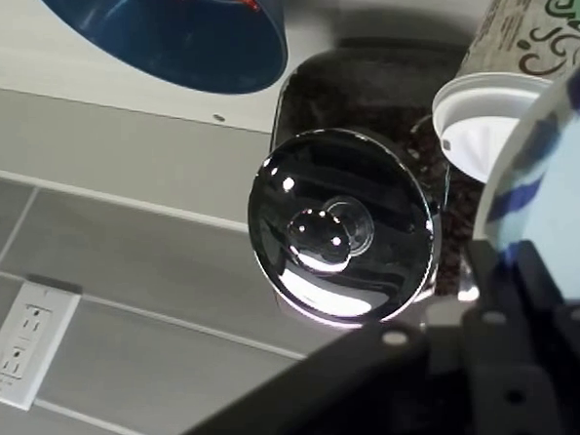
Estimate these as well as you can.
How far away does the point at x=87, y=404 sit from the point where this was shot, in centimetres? 67.6 centimetres
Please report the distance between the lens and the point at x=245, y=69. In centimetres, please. 51.2 centimetres
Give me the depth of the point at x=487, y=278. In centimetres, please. 14.0 centimetres
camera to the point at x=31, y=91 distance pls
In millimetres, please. 865 millimetres
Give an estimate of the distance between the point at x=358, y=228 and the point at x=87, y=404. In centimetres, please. 35.7 centimetres
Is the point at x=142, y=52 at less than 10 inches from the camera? no
